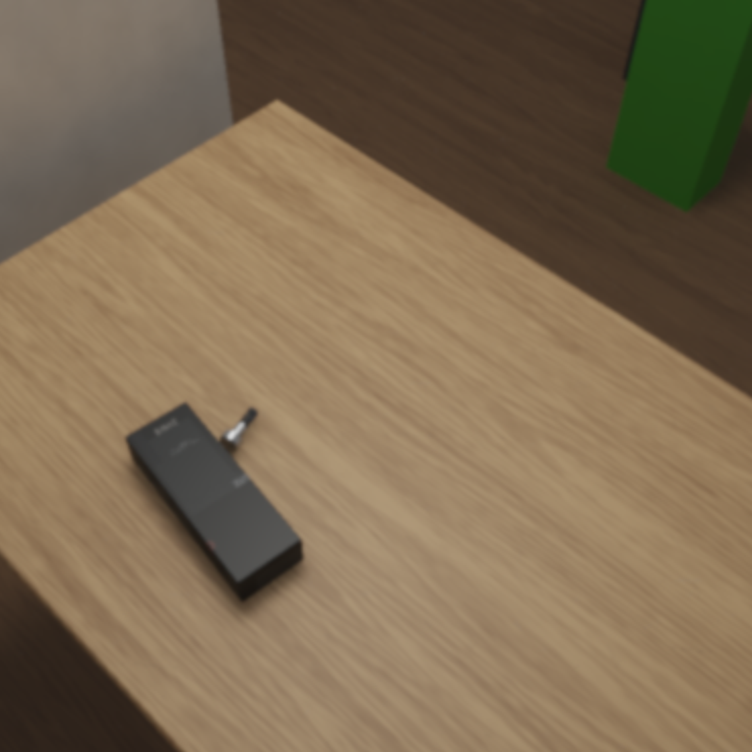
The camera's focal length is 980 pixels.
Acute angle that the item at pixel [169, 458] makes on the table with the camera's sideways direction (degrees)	51 deg
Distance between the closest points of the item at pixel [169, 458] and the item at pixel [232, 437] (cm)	0.8 cm
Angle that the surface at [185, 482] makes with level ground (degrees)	0 deg
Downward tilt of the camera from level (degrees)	52 deg
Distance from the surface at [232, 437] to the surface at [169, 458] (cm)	6.9 cm
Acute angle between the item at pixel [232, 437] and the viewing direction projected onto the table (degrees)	27 deg
